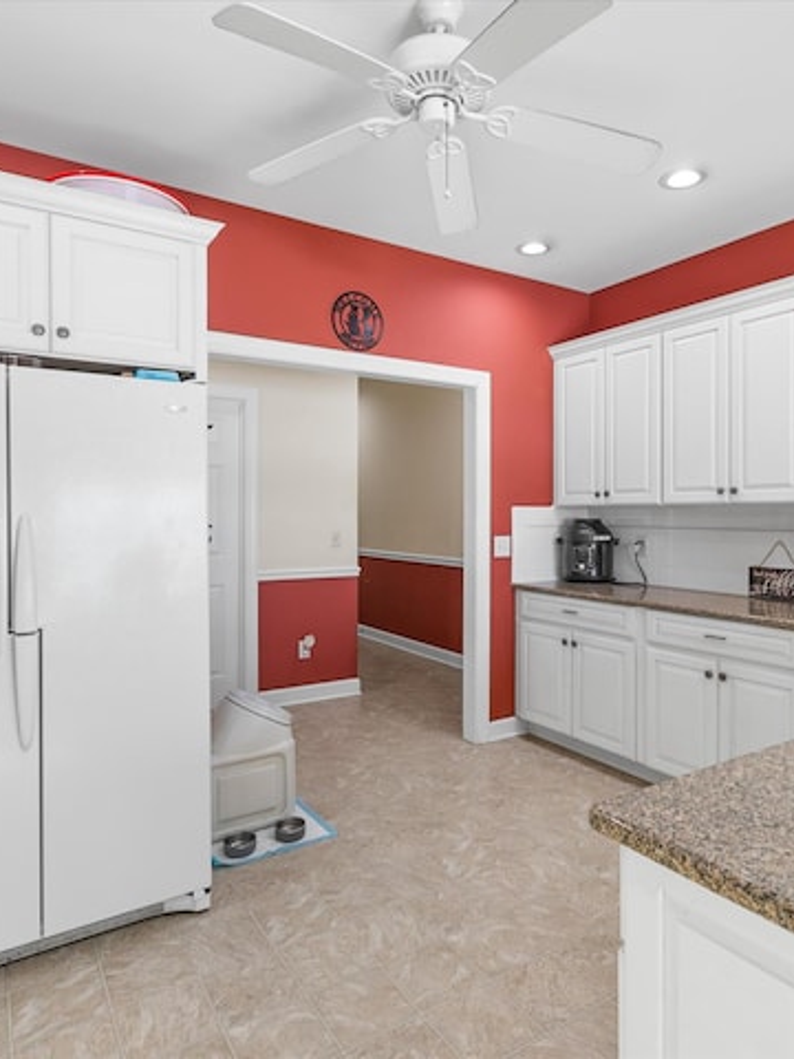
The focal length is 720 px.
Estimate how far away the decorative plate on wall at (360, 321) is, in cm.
347.5
